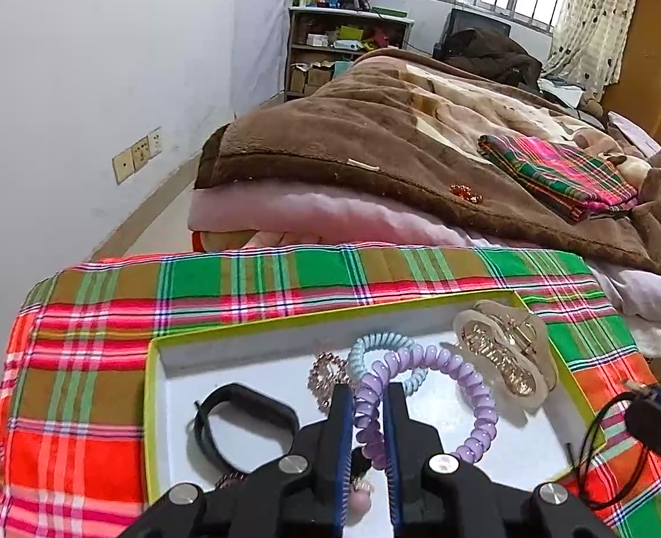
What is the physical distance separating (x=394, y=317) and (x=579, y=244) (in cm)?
39.3

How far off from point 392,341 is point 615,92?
270.7cm

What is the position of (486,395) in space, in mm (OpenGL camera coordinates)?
(59, -48, -121)

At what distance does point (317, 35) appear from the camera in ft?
6.294

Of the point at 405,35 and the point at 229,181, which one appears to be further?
the point at 405,35

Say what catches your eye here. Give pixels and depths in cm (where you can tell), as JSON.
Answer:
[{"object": "folded plaid cloth", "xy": [558, 174], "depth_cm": 60.8}, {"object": "yellow-rimmed tray", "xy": [153, 426], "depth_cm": 17.2}, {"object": "white wall", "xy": [51, 75]}, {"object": "black band", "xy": [246, 417]}, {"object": "purple spiral hair tie", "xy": [453, 373]}, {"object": "brown blanket", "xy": [401, 145], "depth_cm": 51.8}]

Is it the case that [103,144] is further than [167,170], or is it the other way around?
[167,170]

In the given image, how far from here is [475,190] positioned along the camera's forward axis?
0.537 metres

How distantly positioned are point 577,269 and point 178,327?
427 mm

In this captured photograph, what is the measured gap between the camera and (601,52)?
159.2cm

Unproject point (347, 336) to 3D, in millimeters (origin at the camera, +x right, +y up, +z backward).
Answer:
(12, -47, -250)

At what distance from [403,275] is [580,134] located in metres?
1.138

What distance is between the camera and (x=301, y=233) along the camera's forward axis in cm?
43.9

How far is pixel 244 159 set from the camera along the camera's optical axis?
436mm

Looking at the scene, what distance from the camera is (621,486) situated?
0.543 ft

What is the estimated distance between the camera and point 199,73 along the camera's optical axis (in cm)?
120.6

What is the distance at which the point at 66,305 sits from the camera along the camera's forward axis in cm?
25.4
